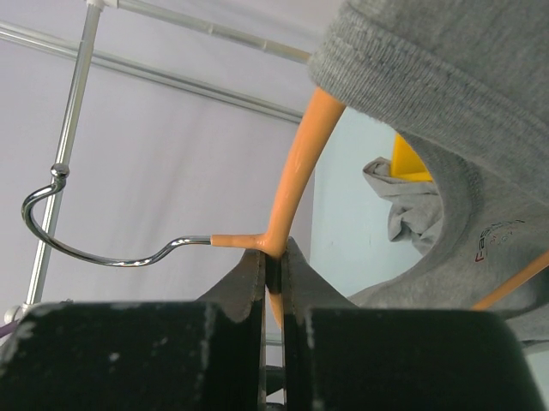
| depth at the spot at pixel column 448, row 365 (centimeters) | 3.1 |
| more distant: the spot at pixel column 138, row 169 or the spot at pixel column 329, row 395 | spot at pixel column 138, row 169 |
| nearer item, the spot at pixel column 236, row 104 vs the spot at pixel column 335, row 179 | spot at pixel column 335, row 179 |
| the spot at pixel column 199, row 51 camera range (centimeters) | 80.0 |
| sensor-to-spot at pixel column 351, row 196 distance (centimeters) | 73.7 |
